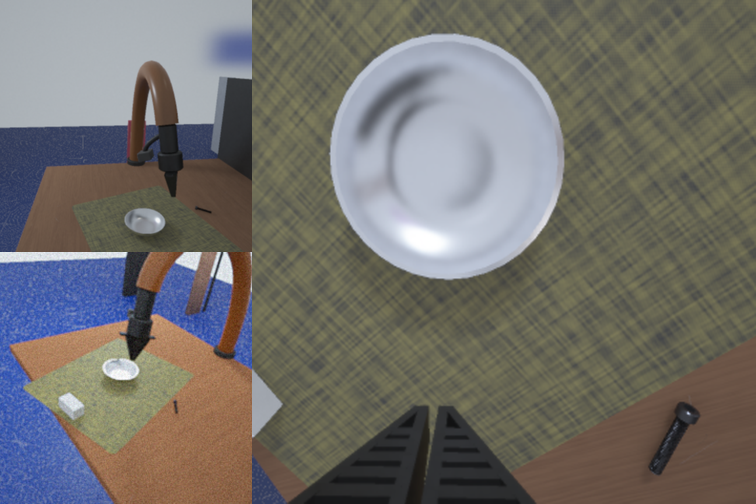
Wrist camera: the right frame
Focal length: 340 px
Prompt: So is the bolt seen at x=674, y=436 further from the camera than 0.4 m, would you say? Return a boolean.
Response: False

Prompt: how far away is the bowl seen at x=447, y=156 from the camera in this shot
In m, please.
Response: 0.189 m

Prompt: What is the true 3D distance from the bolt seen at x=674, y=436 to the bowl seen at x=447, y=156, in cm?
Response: 22.0 cm

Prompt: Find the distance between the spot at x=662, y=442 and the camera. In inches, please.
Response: 9.4 in

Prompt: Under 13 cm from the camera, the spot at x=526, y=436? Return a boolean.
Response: False

